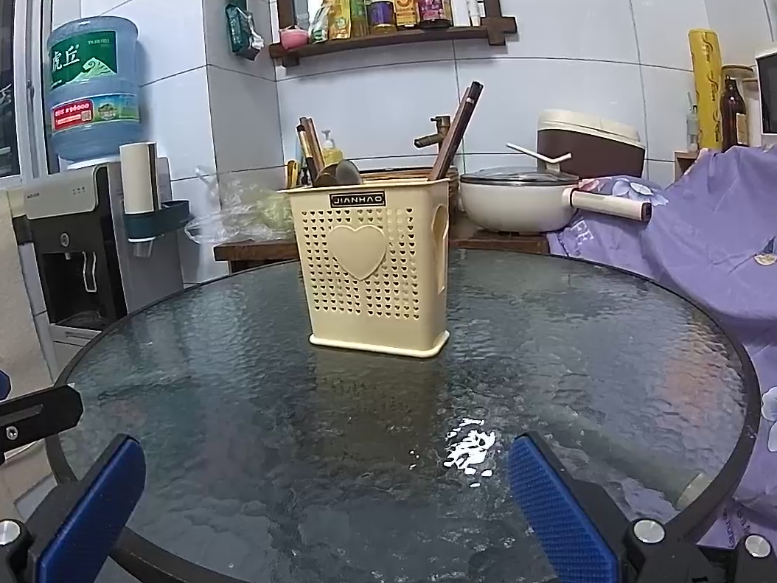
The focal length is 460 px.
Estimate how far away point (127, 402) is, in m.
0.373
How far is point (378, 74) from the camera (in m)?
1.284
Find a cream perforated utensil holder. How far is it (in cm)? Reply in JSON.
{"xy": [371, 242], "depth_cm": 39.2}
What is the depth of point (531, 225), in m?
0.874
